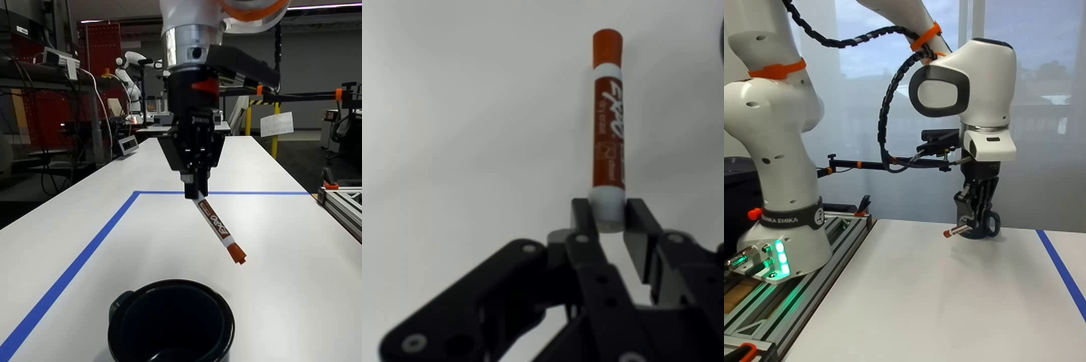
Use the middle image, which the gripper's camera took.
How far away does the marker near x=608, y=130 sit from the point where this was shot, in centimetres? 18.1 cm from the camera.
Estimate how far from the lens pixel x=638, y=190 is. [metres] It's roughly 0.304 m from the lens.
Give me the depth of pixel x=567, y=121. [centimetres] I'd estimate 28.3 cm.
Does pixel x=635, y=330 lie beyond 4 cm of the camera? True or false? true
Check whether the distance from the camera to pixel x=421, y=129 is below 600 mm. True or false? true
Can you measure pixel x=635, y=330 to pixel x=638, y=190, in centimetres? Around 23.5 cm, point to point.
